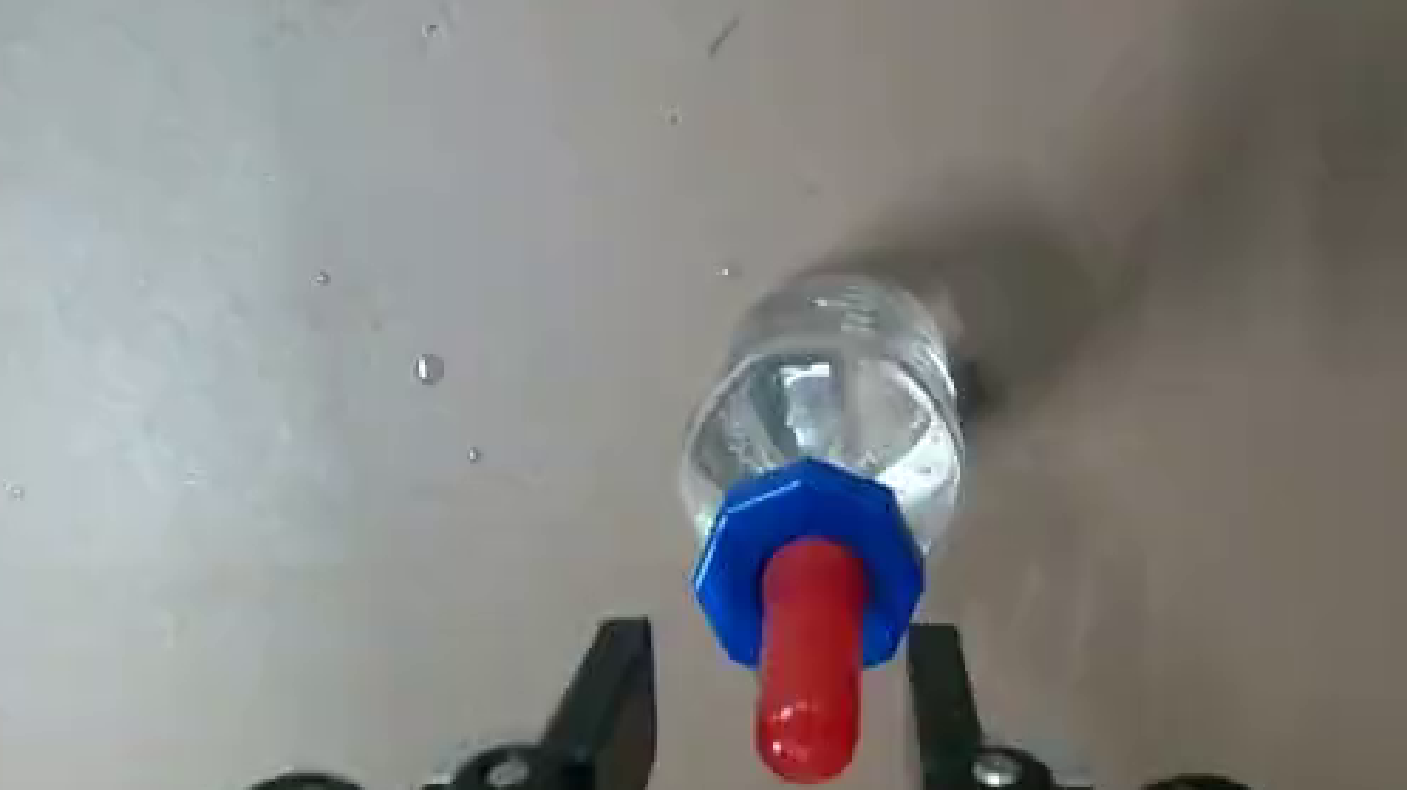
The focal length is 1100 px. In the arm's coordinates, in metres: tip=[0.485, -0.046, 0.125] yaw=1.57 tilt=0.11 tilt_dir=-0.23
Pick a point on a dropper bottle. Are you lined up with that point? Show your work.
Dropper bottle: at (816, 471)
Where the gripper would land: (784, 674)
Gap right in the image ≈ 0.004 m
Gap up in the image ≈ 0.021 m
Image right, in the arm's axes = (cos(yaw), sin(yaw)) = (cos(1.57), sin(1.57)) = (0.001, 1.000)
Image up, in the arm's axes = (-sin(yaw), cos(yaw)) = (-1.000, 0.001)
Move = gap right × image right + gap up × image up = 0.004 × (0.001, 1.000) + 0.021 × (-1.000, 0.001) = (-0.021, 0.004) m
Target = tip + move = (0.485, -0.046) + (-0.021, 0.004) = (0.464, -0.042) m
Length of the move = √((-0.021)² + 0.004²) = 0.021 m
Lined up (within 0.02 m)? 0.021 ≥ 0.02, so no
